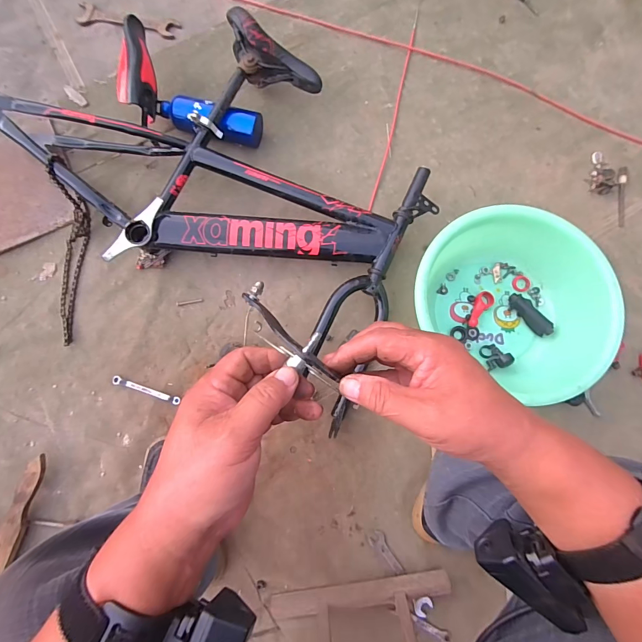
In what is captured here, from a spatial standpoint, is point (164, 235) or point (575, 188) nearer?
point (164, 235)

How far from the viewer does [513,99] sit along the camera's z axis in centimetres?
83.9

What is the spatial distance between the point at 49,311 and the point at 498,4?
1.250 metres

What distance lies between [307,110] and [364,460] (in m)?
0.768

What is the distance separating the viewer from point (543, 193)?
0.822 meters

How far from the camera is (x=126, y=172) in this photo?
30.35 inches

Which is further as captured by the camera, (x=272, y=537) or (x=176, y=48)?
(x=176, y=48)

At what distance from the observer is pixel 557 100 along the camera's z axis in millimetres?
850

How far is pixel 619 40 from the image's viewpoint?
90.1cm

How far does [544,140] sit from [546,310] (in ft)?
1.323

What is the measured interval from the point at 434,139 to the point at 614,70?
49.3 cm

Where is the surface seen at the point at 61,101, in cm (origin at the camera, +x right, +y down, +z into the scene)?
(-57.3, -48.5, 77.1)

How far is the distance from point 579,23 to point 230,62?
0.858 meters

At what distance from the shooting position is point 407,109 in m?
0.827

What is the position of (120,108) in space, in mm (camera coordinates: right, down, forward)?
(-435, -462, 761)

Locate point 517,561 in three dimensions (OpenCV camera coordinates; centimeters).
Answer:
(12.6, 15.5, 23.7)

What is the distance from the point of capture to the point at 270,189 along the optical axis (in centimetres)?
71.3

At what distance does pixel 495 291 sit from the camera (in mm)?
769

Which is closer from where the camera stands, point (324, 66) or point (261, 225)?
point (261, 225)

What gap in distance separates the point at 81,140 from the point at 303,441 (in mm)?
782

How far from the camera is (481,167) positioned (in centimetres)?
81.9
